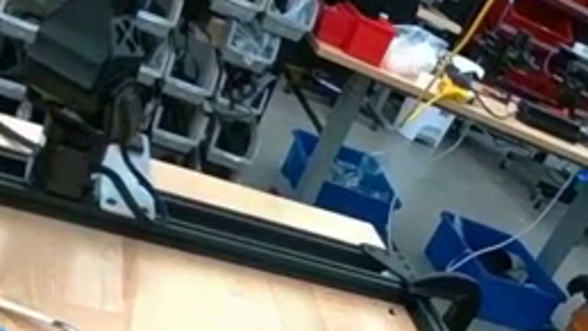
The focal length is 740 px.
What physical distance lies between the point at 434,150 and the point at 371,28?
232.7 cm

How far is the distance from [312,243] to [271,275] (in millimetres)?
80

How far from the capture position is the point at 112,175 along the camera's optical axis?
2.172 feet

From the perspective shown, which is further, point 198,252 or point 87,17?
point 198,252

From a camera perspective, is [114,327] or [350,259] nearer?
[114,327]

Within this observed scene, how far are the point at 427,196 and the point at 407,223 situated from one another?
0.524 meters

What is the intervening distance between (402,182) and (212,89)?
1761mm

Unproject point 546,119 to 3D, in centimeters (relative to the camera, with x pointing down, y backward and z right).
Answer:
(-17.6, -285.7, 98.3)

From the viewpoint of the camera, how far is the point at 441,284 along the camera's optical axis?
2.478ft

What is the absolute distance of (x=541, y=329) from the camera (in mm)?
2835

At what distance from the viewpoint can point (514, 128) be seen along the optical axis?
2556 mm

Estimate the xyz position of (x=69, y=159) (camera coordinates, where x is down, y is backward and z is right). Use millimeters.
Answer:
(-3, -632, -190)

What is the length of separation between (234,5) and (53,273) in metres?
1.699

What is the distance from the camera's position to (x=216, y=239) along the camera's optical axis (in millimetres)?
687

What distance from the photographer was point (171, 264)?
649 mm

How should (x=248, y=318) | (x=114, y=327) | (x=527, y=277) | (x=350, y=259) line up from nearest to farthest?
(x=114, y=327) < (x=248, y=318) < (x=350, y=259) < (x=527, y=277)

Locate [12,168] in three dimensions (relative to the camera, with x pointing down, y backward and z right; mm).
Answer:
(5, -650, -245)

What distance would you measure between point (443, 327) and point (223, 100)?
1.681 metres

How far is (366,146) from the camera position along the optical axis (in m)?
4.165

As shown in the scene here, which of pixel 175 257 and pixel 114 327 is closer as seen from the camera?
pixel 114 327

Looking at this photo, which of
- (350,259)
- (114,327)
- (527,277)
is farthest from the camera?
(527,277)

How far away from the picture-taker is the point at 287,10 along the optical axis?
2.219m

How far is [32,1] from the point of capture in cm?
217.1
